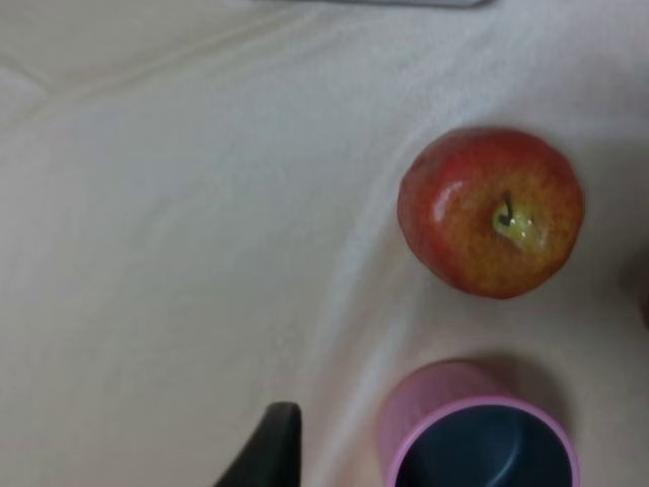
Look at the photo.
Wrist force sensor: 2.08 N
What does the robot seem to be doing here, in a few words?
Possibly reaching for tabletop objects

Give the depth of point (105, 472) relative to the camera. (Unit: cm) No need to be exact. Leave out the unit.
31

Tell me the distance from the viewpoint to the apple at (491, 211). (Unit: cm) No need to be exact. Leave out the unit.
25

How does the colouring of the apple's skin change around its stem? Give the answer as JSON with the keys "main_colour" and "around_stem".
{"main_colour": "red", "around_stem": "yellowish green"}

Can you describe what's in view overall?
A red apple and a pink cup with a dark inside sit on a pale, slightly creased cloth. A dark gripper finger pokes in at the bottom, and a greyish edge of something shows at the top. A sliver of another reddish-brown object is just visible at the right edge.

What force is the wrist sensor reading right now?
The wrist force sensor reads 2.08 N.

